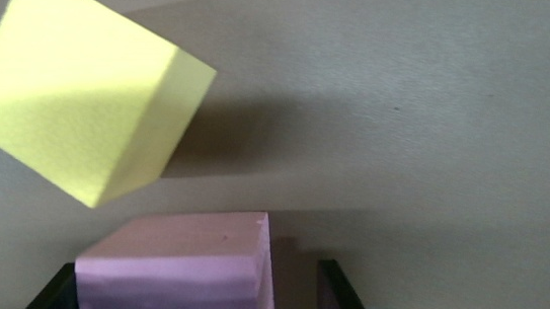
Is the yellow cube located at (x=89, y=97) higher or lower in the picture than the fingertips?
higher
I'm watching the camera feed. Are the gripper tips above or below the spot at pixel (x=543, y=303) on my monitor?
above
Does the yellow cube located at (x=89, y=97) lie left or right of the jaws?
left
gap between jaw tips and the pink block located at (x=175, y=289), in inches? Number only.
1.6
